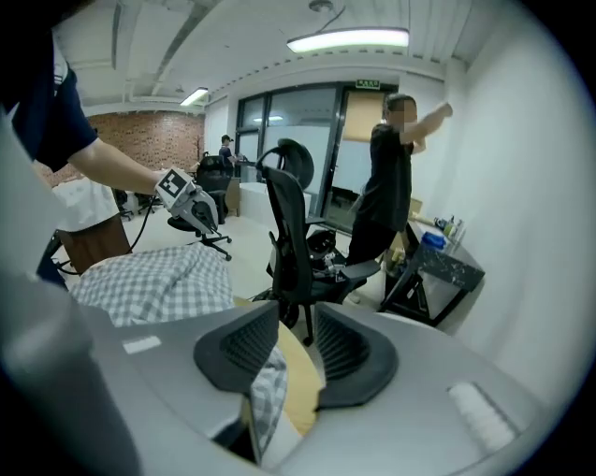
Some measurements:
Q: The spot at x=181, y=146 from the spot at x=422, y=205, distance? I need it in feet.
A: 17.7 ft.
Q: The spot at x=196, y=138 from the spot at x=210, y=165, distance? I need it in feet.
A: 10.1 ft.
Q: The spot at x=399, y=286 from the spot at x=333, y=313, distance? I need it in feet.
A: 3.1 ft.
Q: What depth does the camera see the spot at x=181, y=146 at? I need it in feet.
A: 9.1 ft.
